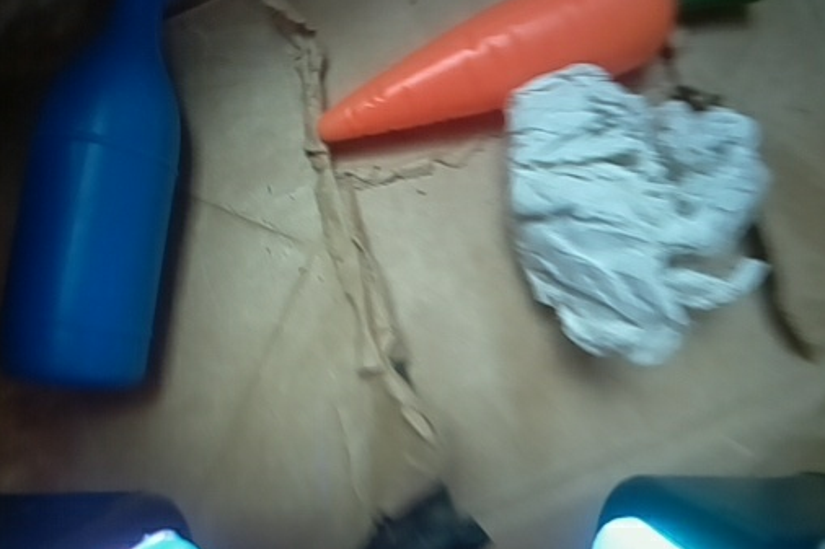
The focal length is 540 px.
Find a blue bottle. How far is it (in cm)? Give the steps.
Pixel: (82, 287)
Opposite edges: (31, 151), (176, 173)
Size in pixels = √((176 − 31)² + (173 − 151)²) = 147 px
True size ≈ 3.3 cm
Distance from the camera = focal length × true size ÷ size in pixels = 540 × 3.3 ÷ 147 = 12.1 cm
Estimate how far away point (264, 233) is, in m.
0.143
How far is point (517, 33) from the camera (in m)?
0.127
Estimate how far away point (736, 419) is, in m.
0.139
